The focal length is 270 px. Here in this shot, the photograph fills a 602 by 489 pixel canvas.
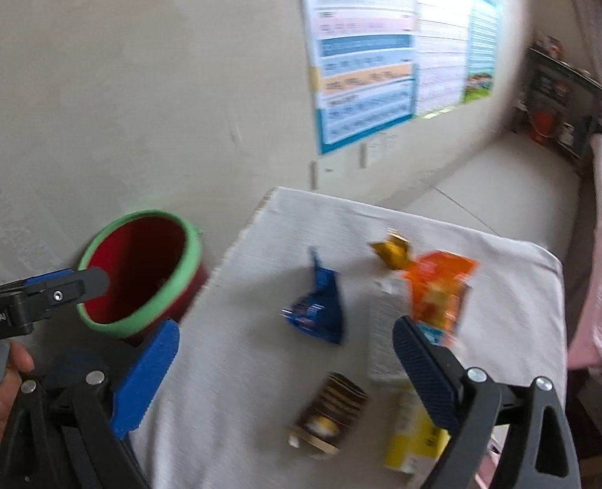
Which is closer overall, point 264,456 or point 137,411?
point 137,411

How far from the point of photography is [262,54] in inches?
15.73

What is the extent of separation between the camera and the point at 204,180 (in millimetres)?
501

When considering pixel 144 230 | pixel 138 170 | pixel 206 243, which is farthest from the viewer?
pixel 206 243

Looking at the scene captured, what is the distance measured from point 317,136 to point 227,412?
56.7cm

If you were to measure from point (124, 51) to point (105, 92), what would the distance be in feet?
0.230

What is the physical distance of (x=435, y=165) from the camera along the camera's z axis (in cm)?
103.1

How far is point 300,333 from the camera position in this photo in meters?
0.307

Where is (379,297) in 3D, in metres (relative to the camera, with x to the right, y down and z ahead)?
(0.081, 0.054, 0.271)

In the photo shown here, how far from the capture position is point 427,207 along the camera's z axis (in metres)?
1.038

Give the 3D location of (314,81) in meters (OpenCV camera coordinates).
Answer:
(0.031, -0.338, 0.497)

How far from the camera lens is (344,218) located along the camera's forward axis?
1.377 feet

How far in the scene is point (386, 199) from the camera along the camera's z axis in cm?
94.8

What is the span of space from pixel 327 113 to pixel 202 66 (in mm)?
305

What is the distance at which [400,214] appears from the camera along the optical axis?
0.415 m

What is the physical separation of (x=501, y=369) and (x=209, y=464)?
0.349 meters

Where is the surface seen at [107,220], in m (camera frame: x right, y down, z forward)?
(-0.358, -0.044, 0.416)

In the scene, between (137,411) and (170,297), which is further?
(170,297)

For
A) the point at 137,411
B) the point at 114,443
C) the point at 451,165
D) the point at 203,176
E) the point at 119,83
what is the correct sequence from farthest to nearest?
1. the point at 451,165
2. the point at 203,176
3. the point at 119,83
4. the point at 137,411
5. the point at 114,443

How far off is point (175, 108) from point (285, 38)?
23.9cm

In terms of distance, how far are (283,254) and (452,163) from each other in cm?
113.8

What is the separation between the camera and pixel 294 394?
0.261 m

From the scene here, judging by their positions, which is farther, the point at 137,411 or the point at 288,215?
the point at 288,215
